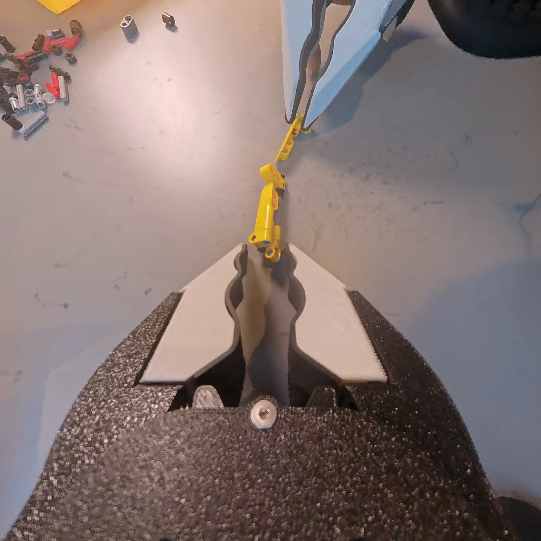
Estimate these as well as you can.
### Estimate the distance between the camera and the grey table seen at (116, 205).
16.4 centimetres

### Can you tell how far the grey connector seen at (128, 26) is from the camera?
19.8 centimetres

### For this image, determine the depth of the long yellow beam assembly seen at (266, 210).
14.7 centimetres

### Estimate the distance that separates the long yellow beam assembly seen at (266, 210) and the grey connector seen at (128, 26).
21.9 centimetres

